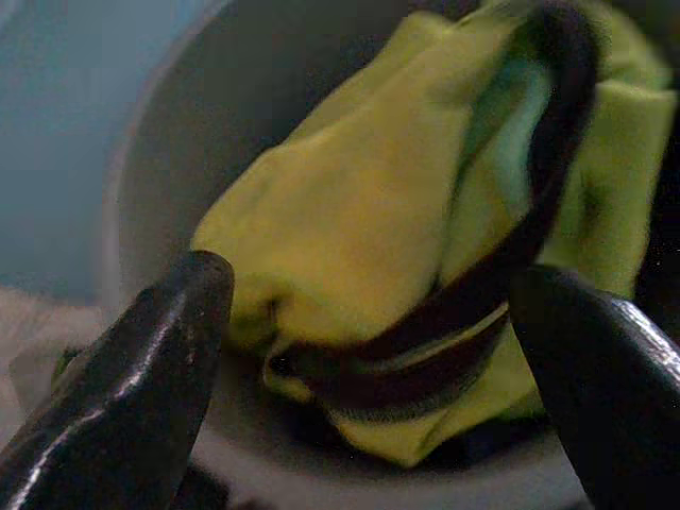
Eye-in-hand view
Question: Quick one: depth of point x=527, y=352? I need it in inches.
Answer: 3.7 in

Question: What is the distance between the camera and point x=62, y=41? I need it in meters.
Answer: 0.260 m

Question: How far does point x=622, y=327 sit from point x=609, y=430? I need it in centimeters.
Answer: 1.7 cm

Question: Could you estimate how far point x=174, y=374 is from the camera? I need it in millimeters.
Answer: 67 mm

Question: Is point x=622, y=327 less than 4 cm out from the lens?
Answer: Nope

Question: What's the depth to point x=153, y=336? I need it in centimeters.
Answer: 6.5 cm

